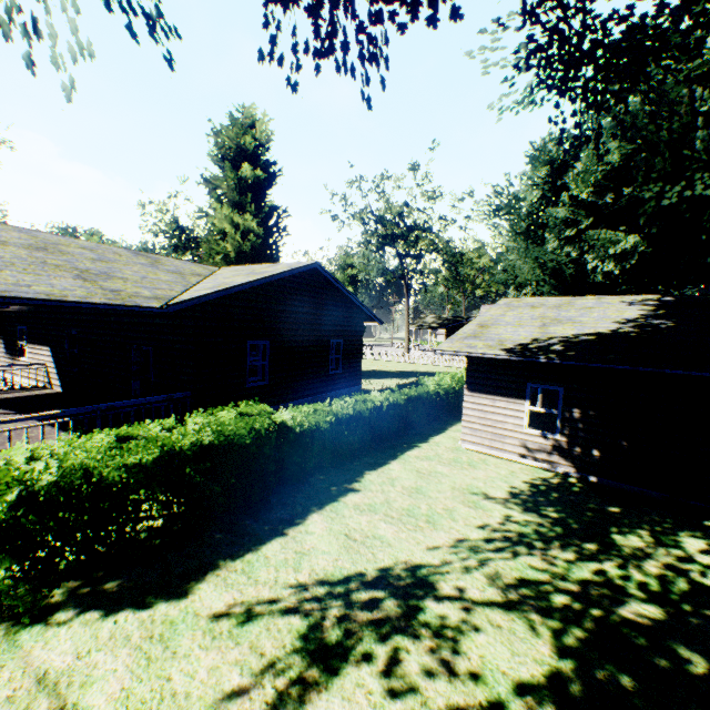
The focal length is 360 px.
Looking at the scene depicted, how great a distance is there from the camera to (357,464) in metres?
11.0

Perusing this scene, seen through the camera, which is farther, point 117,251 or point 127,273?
point 117,251

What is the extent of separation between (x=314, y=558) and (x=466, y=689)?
305 centimetres

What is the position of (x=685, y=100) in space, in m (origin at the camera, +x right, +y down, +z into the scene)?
(13.68, -10.56, 14.72)

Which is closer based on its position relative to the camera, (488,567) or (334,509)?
(488,567)

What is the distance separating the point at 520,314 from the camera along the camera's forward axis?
14.0 m

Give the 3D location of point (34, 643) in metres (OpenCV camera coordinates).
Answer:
(-4.09, 3.69, 4.54)

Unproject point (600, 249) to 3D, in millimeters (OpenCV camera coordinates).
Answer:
(13682, -5899, 19766)

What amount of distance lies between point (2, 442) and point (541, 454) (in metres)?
14.8

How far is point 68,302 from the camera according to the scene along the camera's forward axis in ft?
23.8

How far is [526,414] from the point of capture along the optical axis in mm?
11484

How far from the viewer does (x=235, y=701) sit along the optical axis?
395 centimetres

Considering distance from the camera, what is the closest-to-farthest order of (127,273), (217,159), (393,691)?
(393,691)
(127,273)
(217,159)

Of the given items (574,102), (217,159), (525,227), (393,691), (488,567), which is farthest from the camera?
(217,159)

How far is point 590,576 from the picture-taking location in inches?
247

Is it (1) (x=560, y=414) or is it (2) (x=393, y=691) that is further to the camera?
(1) (x=560, y=414)

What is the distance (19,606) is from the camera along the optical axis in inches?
187

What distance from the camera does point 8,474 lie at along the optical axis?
4.63 meters

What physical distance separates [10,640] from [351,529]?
17.0 feet

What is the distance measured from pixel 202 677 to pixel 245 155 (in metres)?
30.0

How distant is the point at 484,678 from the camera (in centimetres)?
434

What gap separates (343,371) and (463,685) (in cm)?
1387

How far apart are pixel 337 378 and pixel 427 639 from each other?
12.8 metres
